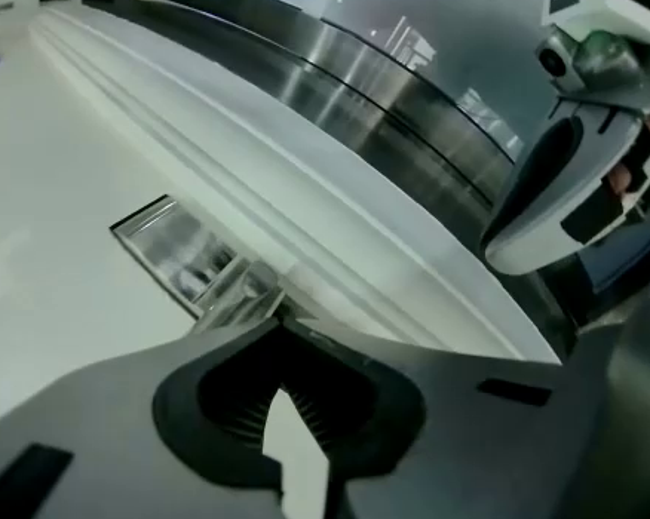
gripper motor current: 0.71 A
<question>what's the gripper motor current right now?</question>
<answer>0.71 A</answer>
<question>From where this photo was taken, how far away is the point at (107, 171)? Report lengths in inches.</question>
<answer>5.8 inches</answer>
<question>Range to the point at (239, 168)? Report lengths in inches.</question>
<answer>8.0 inches</answer>
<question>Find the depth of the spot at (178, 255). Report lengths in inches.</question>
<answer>6.4 inches</answer>
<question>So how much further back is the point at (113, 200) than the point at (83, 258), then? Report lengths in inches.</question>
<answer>1.2 inches</answer>
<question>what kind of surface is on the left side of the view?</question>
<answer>it's a smooth, plain white surface with a raised, curved-looking edge.</answer>
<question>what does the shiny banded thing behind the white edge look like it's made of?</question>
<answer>brushed metal, maybe stainless steel</answer>
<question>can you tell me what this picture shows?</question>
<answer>a distorted close-up from a robot's gripper shows a white surface with a ridged edge, a shiny silvery or clear item on it, banded metal behind, and another piece of robotic-looking equipment at the upper right.</answer>
